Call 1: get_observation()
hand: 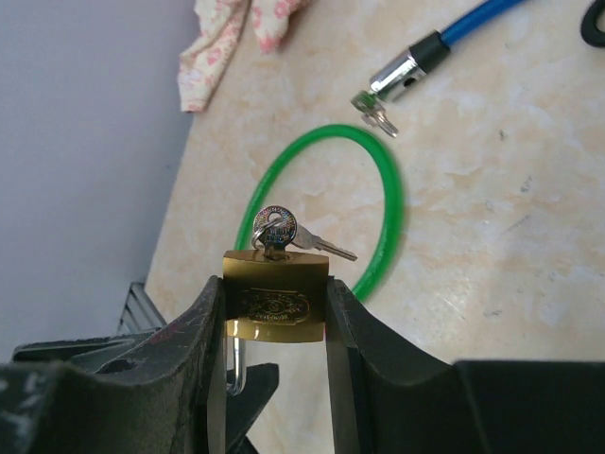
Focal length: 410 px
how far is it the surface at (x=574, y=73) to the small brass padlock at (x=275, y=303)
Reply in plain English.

The direct distance between the surface at (x=574, y=73) and the small brass padlock at (x=275, y=303) works out to 239 millimeters.

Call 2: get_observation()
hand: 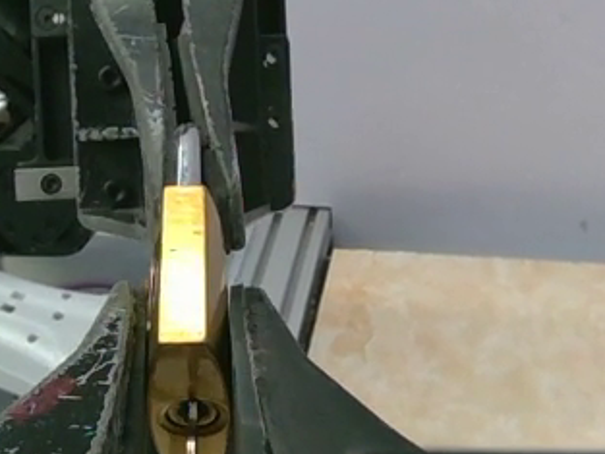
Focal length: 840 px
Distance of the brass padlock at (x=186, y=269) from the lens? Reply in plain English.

The range from the camera to the brass padlock at (x=186, y=269) is 134 millimeters.

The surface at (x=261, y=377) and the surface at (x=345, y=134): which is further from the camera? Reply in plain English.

For the surface at (x=261, y=377) versus the surface at (x=345, y=134), the deeper object is the surface at (x=345, y=134).

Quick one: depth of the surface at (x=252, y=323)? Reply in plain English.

The surface at (x=252, y=323) has a depth from the camera of 121 millimeters.

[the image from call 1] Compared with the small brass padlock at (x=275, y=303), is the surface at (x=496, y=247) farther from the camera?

yep

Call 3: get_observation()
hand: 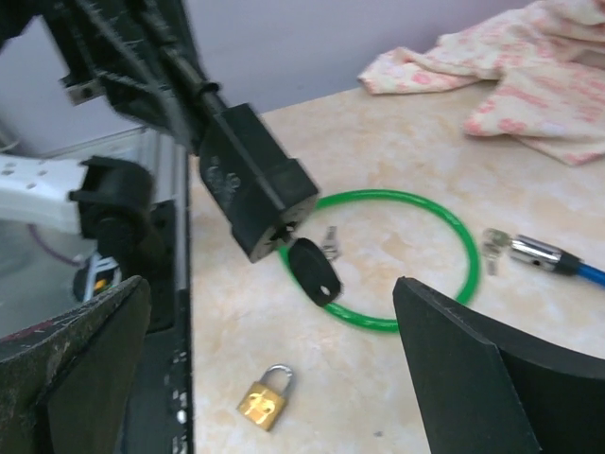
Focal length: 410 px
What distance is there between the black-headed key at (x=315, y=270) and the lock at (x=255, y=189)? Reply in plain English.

The black-headed key at (x=315, y=270) and the lock at (x=255, y=189) are 40 millimeters apart.

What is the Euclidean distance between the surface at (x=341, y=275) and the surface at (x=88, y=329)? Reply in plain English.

As the crow flies, the surface at (x=341, y=275) to the surface at (x=88, y=329) is 375 millimeters.

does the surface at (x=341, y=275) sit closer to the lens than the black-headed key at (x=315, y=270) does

nope

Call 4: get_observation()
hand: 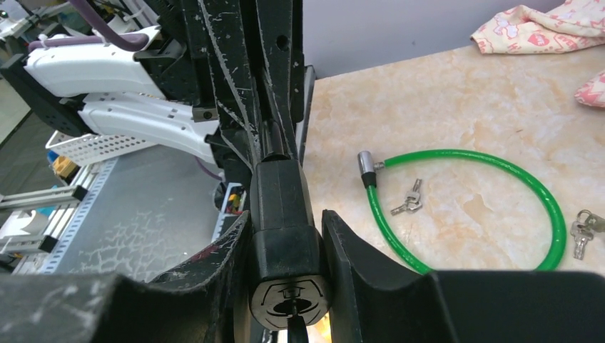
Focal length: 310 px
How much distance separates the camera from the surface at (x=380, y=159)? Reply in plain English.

The depth of the surface at (x=380, y=159) is 470 millimeters.

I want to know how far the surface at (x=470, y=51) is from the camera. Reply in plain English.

The z-distance from the camera to the surface at (x=470, y=51) is 535 millimeters.

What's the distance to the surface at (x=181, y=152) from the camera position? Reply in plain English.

From the lens, the surface at (x=181, y=152) is about 656 millimeters away.

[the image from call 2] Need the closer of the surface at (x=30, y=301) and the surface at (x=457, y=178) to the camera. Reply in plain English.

Looking at the surface at (x=30, y=301) and the surface at (x=457, y=178), the camera sits closer to the surface at (x=30, y=301).

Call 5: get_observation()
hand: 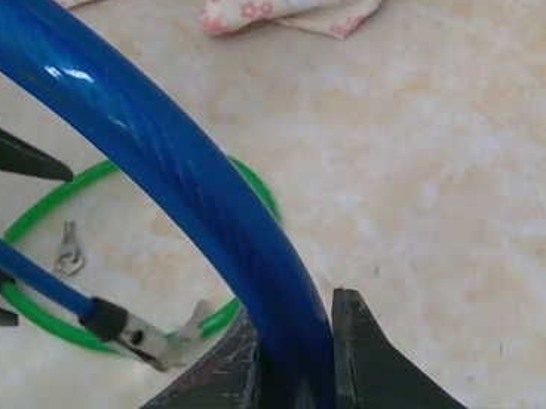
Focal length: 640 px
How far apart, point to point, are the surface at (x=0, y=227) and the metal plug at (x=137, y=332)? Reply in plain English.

Measured point to point, the surface at (x=0, y=227) and the metal plug at (x=137, y=332) are 224 millimeters apart.

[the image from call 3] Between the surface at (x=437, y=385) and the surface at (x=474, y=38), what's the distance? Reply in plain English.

The surface at (x=474, y=38) lies at a distance from the surface at (x=437, y=385) of about 622 millimeters.

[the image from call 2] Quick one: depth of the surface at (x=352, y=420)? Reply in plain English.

From where the picture was taken, the surface at (x=352, y=420) is about 89 millimeters away.

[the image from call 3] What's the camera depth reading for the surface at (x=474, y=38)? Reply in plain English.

The camera sees the surface at (x=474, y=38) at a depth of 604 millimeters.

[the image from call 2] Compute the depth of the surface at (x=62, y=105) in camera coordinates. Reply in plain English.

Relative to the camera, the surface at (x=62, y=105) sits at a depth of 218 millimeters.

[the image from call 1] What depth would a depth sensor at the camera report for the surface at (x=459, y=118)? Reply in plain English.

The photo places the surface at (x=459, y=118) at a depth of 293 millimeters.

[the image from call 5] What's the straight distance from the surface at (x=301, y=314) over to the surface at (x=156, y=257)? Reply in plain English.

The surface at (x=301, y=314) and the surface at (x=156, y=257) are 432 millimeters apart.

